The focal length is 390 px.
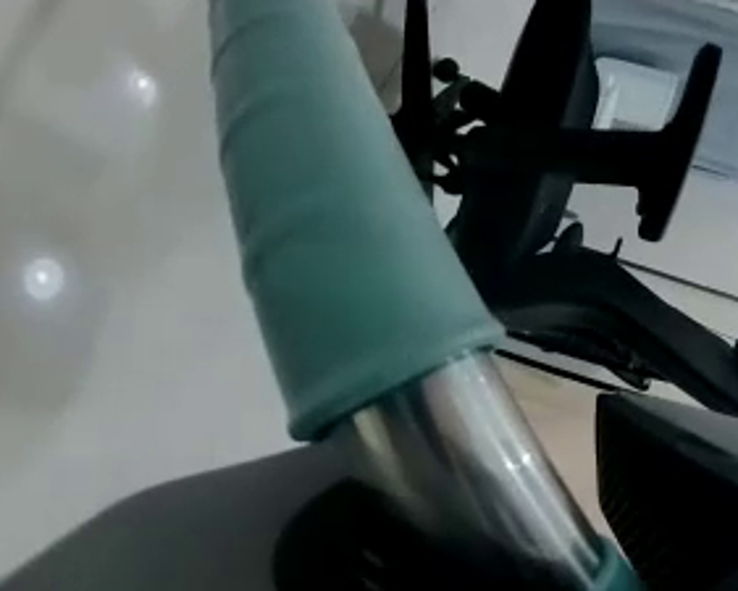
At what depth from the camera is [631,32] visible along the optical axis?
1253 mm

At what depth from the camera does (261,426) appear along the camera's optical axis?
93.2 centimetres

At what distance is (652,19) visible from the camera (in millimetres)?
1125

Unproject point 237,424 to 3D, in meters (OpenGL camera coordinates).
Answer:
(-0.270, -0.257, -0.867)

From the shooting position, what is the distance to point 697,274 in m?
1.861

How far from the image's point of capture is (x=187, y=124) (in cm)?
55.7

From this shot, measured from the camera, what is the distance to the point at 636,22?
1186mm

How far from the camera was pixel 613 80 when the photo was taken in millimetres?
1439

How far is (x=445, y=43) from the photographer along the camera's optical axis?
0.952 m

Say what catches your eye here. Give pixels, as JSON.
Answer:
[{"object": "shaft", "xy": [439, 421]}, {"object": "teal sleeve", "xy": [303, 185]}]
